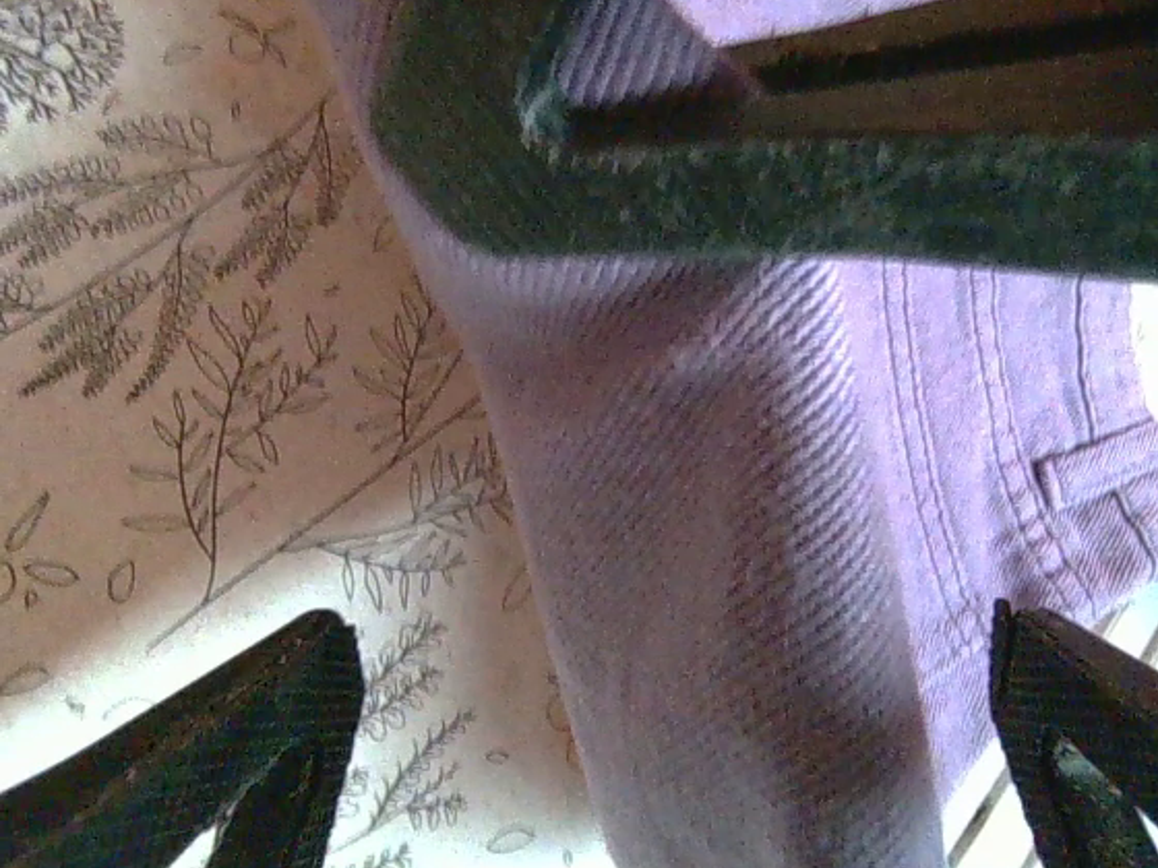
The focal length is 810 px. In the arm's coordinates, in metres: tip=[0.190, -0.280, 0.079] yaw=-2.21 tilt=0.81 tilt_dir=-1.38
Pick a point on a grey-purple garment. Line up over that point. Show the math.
Grey-purple garment: at (788, 468)
Where the gripper would land: (677, 650)
Error right in the image ≈ -0.004 m
Error up in the image ≈ 0.022 m
Image right, in the arm's axes = (cos(yaw), sin(yaw)) = (cos(-2.21), sin(-2.21)) = (-0.597, -0.803)
Image up, in the arm's axes = (-sin(yaw), cos(yaw)) = (0.803, -0.597)
Move = error right · image right + error up · image up = -0.004 · (-0.597, -0.803) + 0.022 · (0.803, -0.597) = (0.020, -0.010) m
New position = tip + move = (0.190, -0.280) + (0.020, -0.010) = (0.210, -0.290) m
Length of the move = √(0.020² + (-0.010)²) = 0.022 m
Lined up before the move (within 0.02 m)? 0.022 ≥ 0.02, so no
